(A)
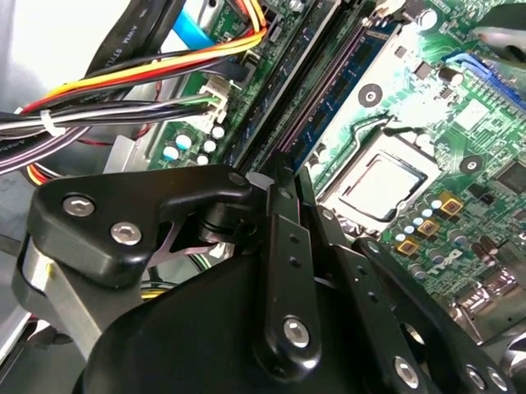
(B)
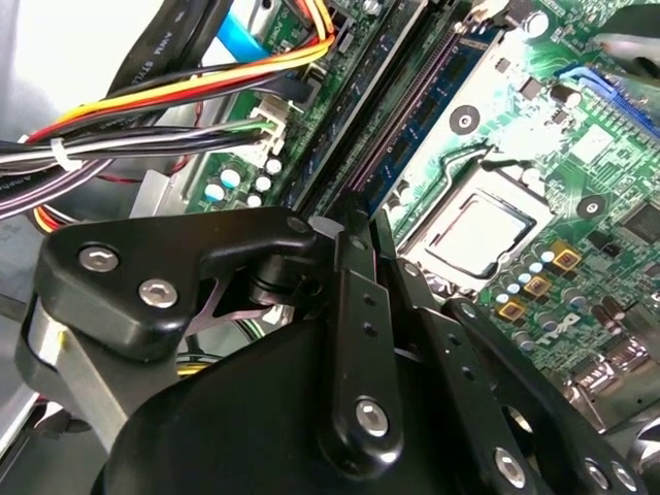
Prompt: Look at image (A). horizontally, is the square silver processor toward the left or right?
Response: right

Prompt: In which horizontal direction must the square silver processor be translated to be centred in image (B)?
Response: left

